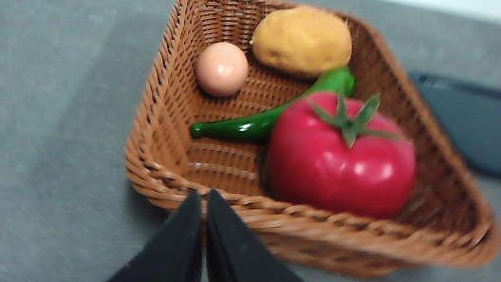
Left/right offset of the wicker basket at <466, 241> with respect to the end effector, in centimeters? right: 12.5 cm
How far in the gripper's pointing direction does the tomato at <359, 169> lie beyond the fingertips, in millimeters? 94 mm
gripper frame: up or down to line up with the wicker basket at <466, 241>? down
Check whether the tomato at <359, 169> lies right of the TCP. yep
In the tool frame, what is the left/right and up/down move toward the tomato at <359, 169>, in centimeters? right: 8.0 cm / down: 4.3 cm
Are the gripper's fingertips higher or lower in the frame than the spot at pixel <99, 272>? higher
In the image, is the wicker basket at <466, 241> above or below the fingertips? below
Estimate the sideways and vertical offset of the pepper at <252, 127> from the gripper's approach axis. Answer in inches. right: 1.3 in / down: 2.2 in
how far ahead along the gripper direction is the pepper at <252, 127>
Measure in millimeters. 178 mm
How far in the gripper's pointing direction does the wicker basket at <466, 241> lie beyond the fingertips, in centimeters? 6.6 cm
